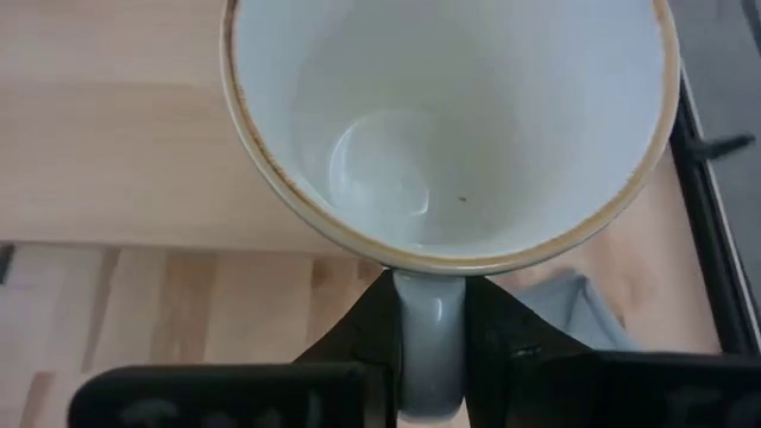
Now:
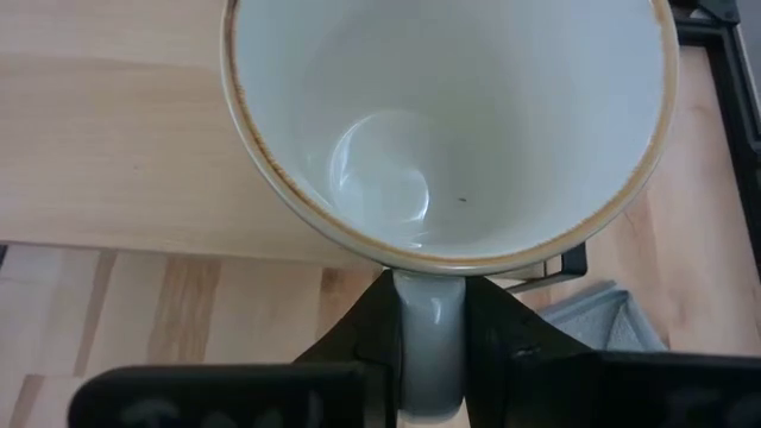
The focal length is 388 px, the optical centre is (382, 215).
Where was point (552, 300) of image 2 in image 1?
[521, 285]
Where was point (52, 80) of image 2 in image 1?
[70, 99]
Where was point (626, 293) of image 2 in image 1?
[584, 279]
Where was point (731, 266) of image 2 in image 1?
[675, 253]
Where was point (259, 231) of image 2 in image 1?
[259, 227]
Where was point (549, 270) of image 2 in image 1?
hidden
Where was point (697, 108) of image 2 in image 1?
hidden
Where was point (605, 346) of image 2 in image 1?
[567, 326]
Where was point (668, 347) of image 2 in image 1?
[623, 326]
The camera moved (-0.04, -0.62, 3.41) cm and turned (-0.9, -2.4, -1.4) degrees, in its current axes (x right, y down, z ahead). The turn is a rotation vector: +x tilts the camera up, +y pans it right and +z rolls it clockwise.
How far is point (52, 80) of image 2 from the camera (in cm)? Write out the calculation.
In image 1: (70, 99)
Lens distortion: small
With the camera's turn undone = (70, 99) rotated by (0.9, 2.4, 1.4) degrees = (97, 89)
Disparity in x = 97 - 52 = 45 px
Pixels from centre = 97 - 382 = -285 px
Depth = (focal length × move right - pixels from centre × move ahead) / disparity = (388 × (-0.04) - (-285) × 3.41) / 45 = (-15.52 - (-971.85)) / 45 = 956.33 / 45 = 21.3 cm
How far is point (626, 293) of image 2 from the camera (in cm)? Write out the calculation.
In image 1: (584, 279)
Lens distortion: small
With the camera's turn undone = (584, 279) rotated by (0.9, 2.4, 1.4) degrees = (603, 279)
Disparity in x = 603 - 626 = -23 px
Pixels from centre = 603 - 382 = 221 px
Depth = (focal length × move right - pixels from centre × move ahead) / disparity = (388 × (-0.04) - 221 × 3.41) / (-23) = (-15.52 - 753.61) / (-23) = -769.13 / (-23) = 33.4 cm
